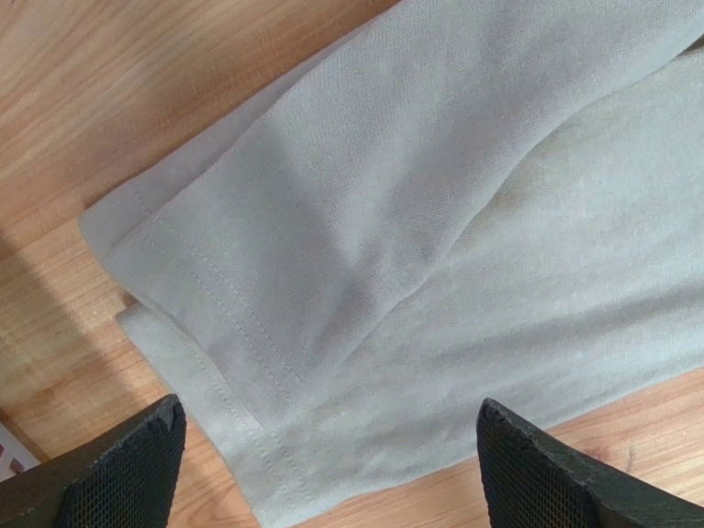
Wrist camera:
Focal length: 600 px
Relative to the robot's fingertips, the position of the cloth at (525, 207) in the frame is higher.
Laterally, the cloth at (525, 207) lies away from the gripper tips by 6.4 cm right.
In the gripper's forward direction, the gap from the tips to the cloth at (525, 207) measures 7.9 cm.
